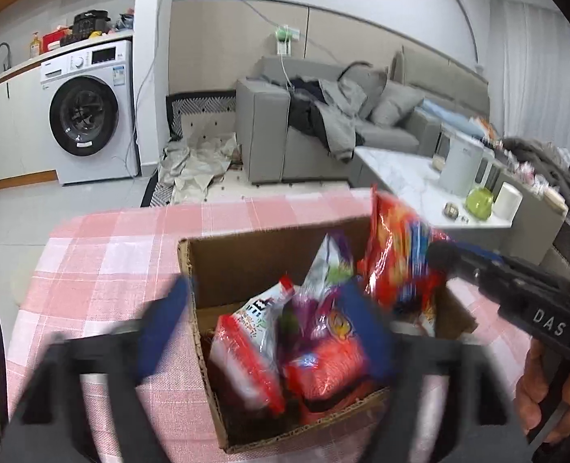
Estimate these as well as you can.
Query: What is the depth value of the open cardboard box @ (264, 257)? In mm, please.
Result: Roughly 264 mm.
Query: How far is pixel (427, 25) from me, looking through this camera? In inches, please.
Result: Maybe 73 in.
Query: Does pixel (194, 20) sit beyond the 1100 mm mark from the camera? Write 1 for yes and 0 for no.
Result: 1
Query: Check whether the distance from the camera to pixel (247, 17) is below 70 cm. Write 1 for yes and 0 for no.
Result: 0
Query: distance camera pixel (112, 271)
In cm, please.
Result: Estimated at 34 cm.
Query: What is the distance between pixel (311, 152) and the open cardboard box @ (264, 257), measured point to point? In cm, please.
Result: 157 cm
